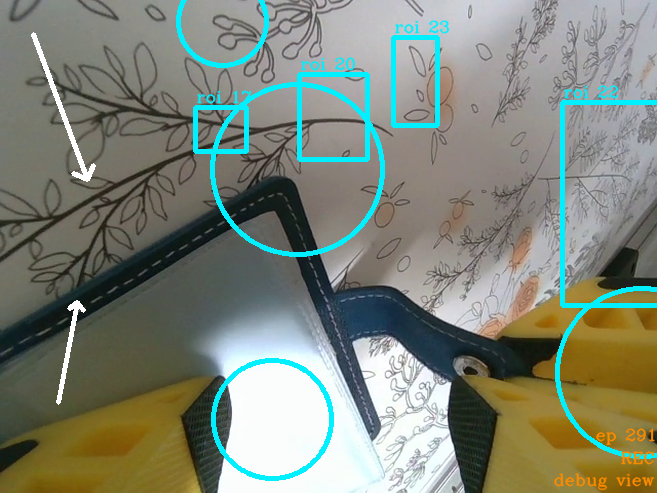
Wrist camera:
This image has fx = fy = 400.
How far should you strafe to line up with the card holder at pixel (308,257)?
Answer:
8 mm left
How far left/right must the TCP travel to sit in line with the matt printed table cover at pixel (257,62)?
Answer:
18 mm left
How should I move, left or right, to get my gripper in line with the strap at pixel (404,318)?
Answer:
right
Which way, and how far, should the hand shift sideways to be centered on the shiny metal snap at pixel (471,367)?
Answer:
36 mm right
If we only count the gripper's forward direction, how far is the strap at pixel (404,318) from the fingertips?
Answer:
28 mm
